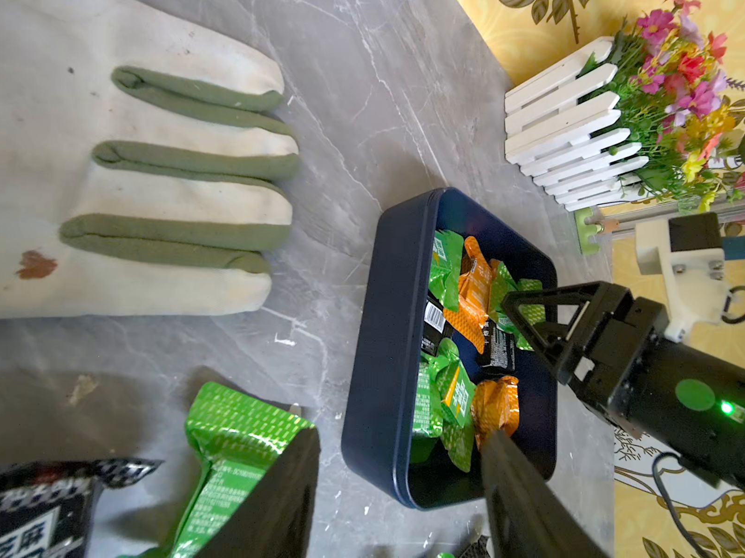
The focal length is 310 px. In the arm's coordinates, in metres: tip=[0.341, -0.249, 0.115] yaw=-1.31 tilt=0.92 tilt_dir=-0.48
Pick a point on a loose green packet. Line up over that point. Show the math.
Loose green packet: pixel (236, 435)
Where the gripper would land: (266, 391)
Error right in the image ≈ -0.016 m
Error up in the image ≈ -0.017 m
Image right, in the arm's axes = (cos(yaw), sin(yaw)) = (cos(-1.31), sin(-1.31)) = (0.258, -0.966)
Image up, in the arm's axes = (-sin(yaw), cos(yaw)) = (0.966, 0.258)
Move = error right · image right + error up · image up = -0.016 · (0.258, -0.966) + (-0.017) · (0.966, 0.258) = (-0.021, 0.011) m
New position = tip + move = (0.341, -0.249) + (-0.021, 0.011) = (0.320, -0.238) m
Length of the move = √((-0.021)² + 0.011²) = 0.024 m
Lined up to begin with (within 0.02 m)? 0.024 ≥ 0.02, so no
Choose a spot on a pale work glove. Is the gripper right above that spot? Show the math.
Pale work glove: pixel (140, 169)
Where the gripper would land: (266, 391)
Error right in the image ≈ -0.066 m
Error up in the image ≈ 0.101 m
Image right, in the arm's axes = (cos(yaw), sin(yaw)) = (cos(-1.31), sin(-1.31)) = (0.258, -0.966)
Image up, in the arm's axes = (-sin(yaw), cos(yaw)) = (0.966, 0.258)
Move = error right · image right + error up · image up = -0.066 · (0.258, -0.966) + 0.101 · (0.966, 0.258) = (0.081, 0.090) m
New position = tip + move = (0.341, -0.249) + (0.081, 0.090) = (0.422, -0.159) m
Length of the move = √(0.081² + 0.090²) = 0.121 m
Lined up (within 0.02 m)? 0.121 ≥ 0.02, so no
